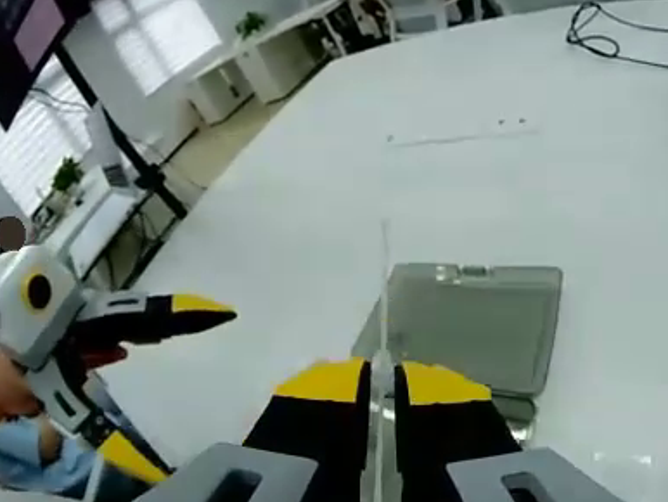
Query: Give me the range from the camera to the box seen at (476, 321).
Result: approx. 11.4 inches
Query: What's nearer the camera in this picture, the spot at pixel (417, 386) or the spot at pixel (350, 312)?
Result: the spot at pixel (417, 386)
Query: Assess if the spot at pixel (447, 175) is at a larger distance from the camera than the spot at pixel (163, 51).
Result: no
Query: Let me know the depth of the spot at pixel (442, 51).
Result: approx. 31.2 inches
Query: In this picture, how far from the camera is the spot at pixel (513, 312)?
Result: approx. 10.9 inches
